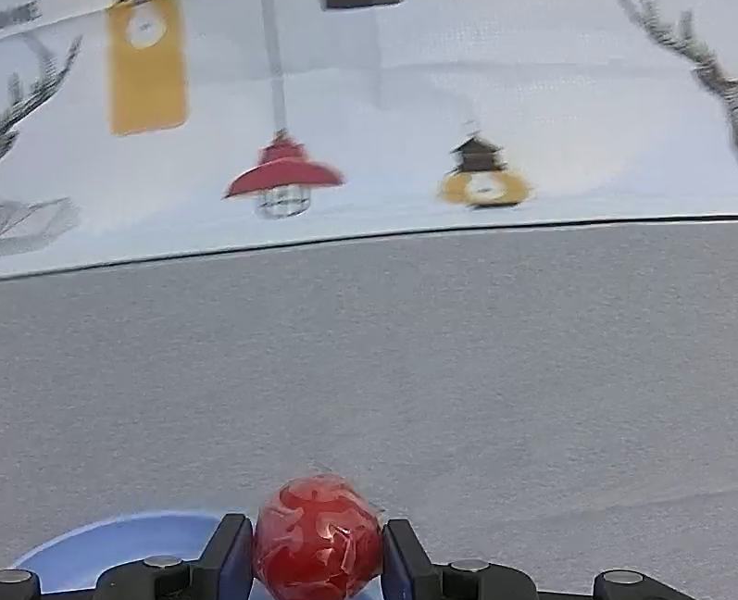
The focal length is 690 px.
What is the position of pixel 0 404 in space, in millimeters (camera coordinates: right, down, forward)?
(-205, 55, 346)

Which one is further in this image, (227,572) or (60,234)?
(60,234)

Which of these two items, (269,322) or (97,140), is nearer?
(269,322)

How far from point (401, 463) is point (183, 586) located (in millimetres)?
211

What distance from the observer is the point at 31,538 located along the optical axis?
27.9cm

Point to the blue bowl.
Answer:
[103,548]

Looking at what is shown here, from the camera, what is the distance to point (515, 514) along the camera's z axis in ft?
0.918

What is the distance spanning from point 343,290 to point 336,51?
0.652ft

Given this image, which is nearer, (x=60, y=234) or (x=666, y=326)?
(x=666, y=326)

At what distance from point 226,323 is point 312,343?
0.176 ft

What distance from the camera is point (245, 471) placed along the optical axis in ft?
1.003

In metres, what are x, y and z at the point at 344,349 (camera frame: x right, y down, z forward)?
(-0.013, 0.026, 0.362)

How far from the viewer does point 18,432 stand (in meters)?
0.330

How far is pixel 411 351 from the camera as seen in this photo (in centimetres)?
35.7

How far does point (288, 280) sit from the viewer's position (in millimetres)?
408

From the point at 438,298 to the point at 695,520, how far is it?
18.4 centimetres

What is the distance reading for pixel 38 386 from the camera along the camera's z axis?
0.355 metres

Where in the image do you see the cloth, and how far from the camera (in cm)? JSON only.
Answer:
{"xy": [418, 121], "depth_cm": 48.9}

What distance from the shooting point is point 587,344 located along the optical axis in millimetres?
353

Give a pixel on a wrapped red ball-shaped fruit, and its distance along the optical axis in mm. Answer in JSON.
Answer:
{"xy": [318, 557], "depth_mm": 129}
